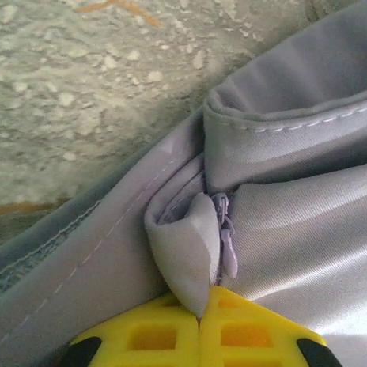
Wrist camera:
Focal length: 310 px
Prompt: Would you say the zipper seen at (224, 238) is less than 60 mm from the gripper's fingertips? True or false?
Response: True.

